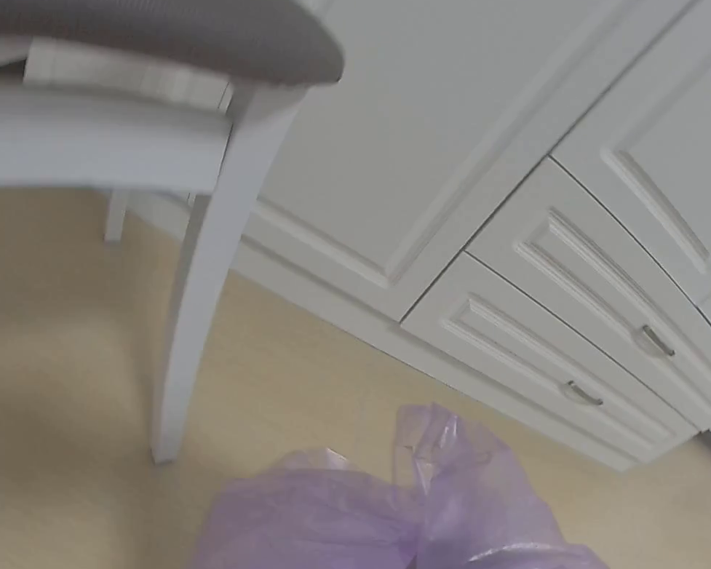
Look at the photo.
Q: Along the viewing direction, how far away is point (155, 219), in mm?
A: 655 mm
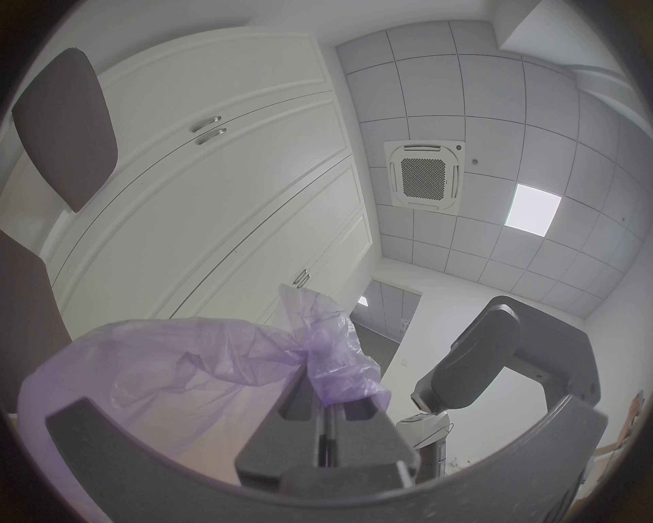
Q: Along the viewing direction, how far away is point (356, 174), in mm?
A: 1086 mm
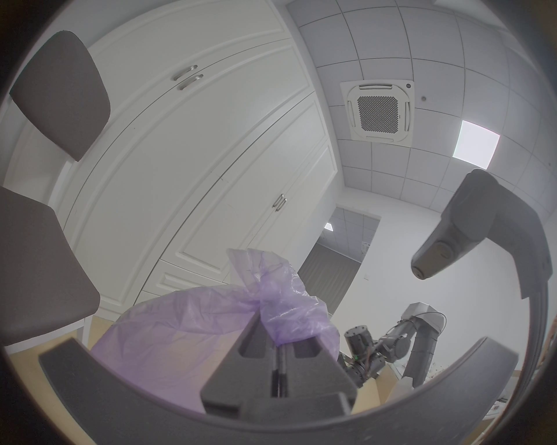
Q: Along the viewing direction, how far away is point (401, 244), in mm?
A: 2002 mm
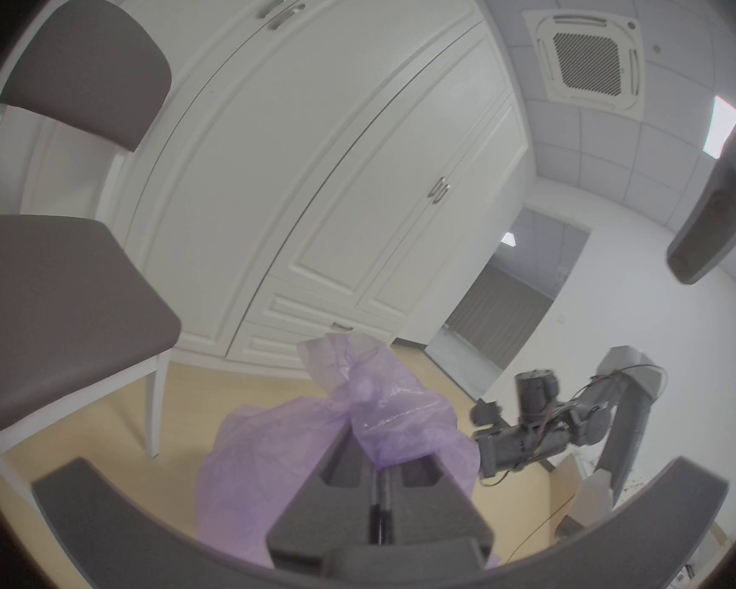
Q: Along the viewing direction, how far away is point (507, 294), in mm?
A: 5920 mm
